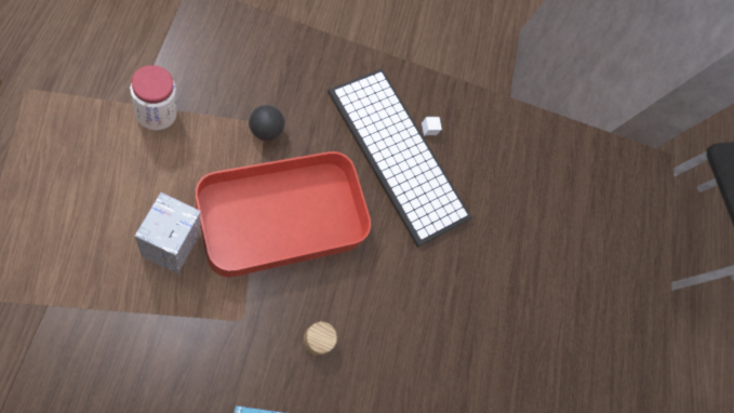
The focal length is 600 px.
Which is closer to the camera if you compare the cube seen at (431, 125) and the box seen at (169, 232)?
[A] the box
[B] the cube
A
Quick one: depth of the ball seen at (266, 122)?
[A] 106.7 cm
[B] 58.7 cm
A
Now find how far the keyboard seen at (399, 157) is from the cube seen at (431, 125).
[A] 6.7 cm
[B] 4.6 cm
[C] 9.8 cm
C
